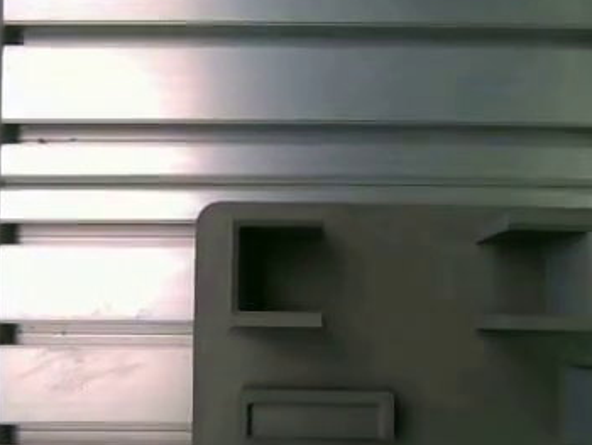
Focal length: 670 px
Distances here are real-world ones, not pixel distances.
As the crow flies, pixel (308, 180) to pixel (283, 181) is 0.010 m.
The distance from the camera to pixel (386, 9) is 0.280 m.
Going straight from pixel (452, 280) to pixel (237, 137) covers 0.102 m.
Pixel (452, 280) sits 0.259 m from the camera.
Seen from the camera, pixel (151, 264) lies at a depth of 0.265 m.
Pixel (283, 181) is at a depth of 0.271 m.
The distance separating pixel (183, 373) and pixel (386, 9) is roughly 0.167 m.
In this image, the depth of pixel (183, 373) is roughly 0.260 m.
